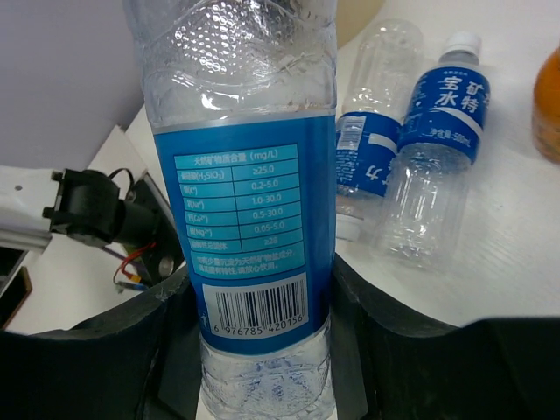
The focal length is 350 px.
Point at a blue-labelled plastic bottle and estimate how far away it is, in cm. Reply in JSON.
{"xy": [446, 117], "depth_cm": 25.9}
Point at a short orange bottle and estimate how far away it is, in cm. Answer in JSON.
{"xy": [547, 87], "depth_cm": 21.4}
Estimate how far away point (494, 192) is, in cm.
28.3
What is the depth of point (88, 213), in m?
0.41
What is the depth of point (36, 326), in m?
0.67
